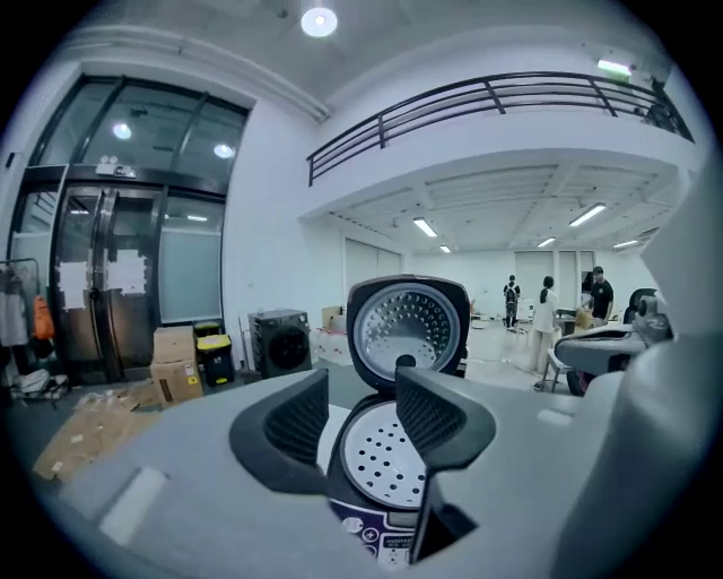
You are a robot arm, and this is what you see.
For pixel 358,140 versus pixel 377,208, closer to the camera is pixel 358,140.
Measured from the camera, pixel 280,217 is 256 cm away.
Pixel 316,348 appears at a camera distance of 269 cm.
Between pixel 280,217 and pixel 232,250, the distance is 96 cm.
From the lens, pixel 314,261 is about 315 cm away.
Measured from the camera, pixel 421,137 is 144 cm away.
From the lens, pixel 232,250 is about 203 cm away.
